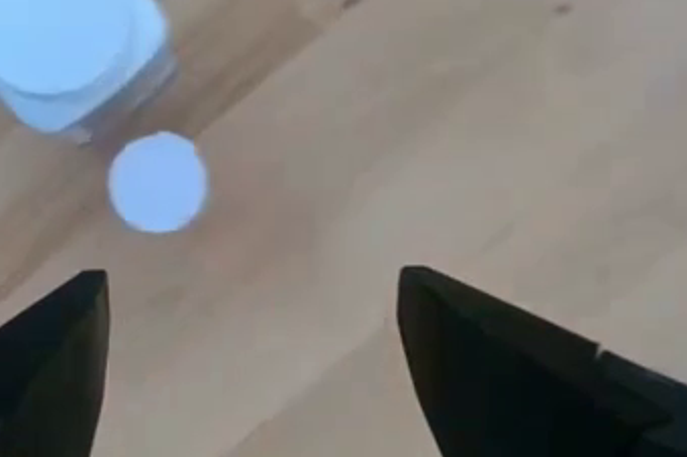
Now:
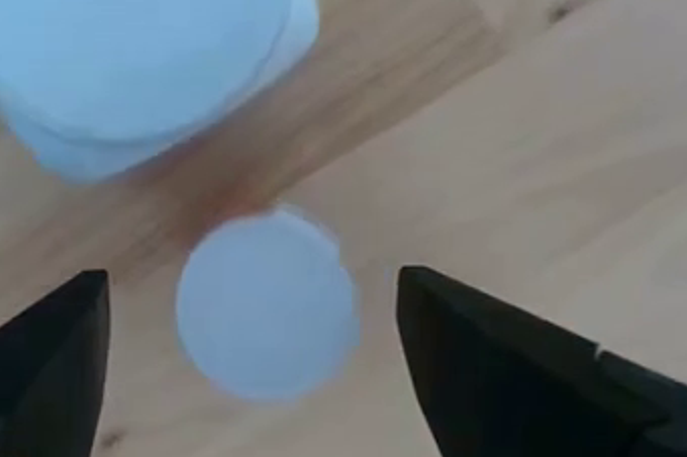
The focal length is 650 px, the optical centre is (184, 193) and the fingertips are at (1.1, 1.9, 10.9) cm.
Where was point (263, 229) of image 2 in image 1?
[154, 141]
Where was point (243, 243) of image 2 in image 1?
[143, 150]
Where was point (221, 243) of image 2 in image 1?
[132, 152]
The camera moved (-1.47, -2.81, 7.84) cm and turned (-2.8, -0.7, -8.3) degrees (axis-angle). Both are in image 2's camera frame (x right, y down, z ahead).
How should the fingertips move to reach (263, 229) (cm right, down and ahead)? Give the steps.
Same point in image 1: (154, 141)
Lens distortion: small
Corrected for the turn = (154, 141) rotated by (2.8, 0.7, 8.3) degrees = (172, 106)
Disparity in y = 106 − 229 = -123 px
Pixels from centre = 106 − 193 = -87 px
Depth = (focal length × move down − pixels from centre × move ahead) / disparity = (650 × (-2.81) − (-87) × 7.84) / (-123) = (-1826.5 − (-682.08)) / (-123) = -1144.42 / (-123) = 9.3 cm
Right of the camera = (x − centre x) × depth / focal length = (263 − 184) × 9.3 / 650 = 1.1 cm
Down from the camera = (y − centre y) × depth / focal length = (229 − 193) × 9.3 / 650 = 0.5 cm
Offset = (right, down, depth) − fingertips = (1.1, 0.5, 9.3) − (1.1, 1.9, 10.9) = (0.0, -1.4, -1.6) cm
Is that point where the fingertips would close? maybe
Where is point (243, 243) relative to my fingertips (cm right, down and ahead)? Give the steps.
Same point in image 1: (143, 150)
Lens distortion: small
Corrected for the turn = (143, 150) rotated by (2.8, 0.7, 8.3) degrees = (160, 113)
Disparity in y = 113 − 243 = -130 px
Pixels from centre = 113 − 193 = -80 px
Depth = (focal length × move down − pixels from centre × move ahead) / disparity = (650 × (-2.81) − (-80) × 7.84) / (-130) = (-1826.5 − (-627.2)) / (-130) = -1199.3 / (-130) = 9.2 cm
Right of the camera = (x − centre x) × depth / focal length = (243 − 184) × 9.2 / 650 = 0.8 cm
Down from the camera = (y − centre y) × depth / focal length = (243 − 193) × 9.2 / 650 = 0.7 cm
Offset = (right, down, depth) − fingertips = (0.8, 0.7, 9.2) − (1.1, 1.9, 10.9) = (-0.3, -1.2, -1.7) cm
Is that point where the fingertips would close? maybe
